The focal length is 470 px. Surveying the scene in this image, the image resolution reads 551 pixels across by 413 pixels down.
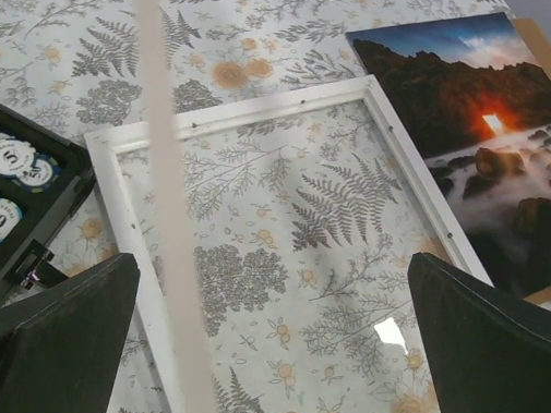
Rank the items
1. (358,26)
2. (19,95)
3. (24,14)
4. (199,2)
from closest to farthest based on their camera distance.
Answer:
(19,95)
(24,14)
(199,2)
(358,26)

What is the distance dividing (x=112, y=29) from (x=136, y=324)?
33.6 cm

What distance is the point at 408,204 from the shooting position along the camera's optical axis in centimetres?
53.4

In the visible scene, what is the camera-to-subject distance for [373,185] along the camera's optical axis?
1.748ft

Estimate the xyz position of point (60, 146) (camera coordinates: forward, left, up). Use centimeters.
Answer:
(41.1, 18.8, 5.3)

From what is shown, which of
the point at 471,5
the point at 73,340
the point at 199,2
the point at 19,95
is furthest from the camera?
the point at 471,5

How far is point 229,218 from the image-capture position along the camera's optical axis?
475mm

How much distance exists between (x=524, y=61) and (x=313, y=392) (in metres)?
0.57

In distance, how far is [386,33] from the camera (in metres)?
0.64

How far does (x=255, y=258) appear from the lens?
0.47 metres

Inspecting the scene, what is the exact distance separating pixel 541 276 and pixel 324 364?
28.8cm

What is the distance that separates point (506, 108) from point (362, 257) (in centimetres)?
32.8

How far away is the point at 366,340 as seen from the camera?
458mm

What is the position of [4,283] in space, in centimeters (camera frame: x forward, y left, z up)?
(36.1, 20.7, -5.9)

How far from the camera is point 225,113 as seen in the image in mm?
493

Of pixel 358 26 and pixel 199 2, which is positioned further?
pixel 358 26

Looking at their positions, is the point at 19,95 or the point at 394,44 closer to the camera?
the point at 19,95

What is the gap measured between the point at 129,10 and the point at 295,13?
0.691 feet

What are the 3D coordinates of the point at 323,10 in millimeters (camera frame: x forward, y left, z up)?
(632, -66, 267)

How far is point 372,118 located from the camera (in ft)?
1.88

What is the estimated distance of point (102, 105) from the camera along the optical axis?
0.49 metres

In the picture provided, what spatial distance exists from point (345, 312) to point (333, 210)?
0.11 meters
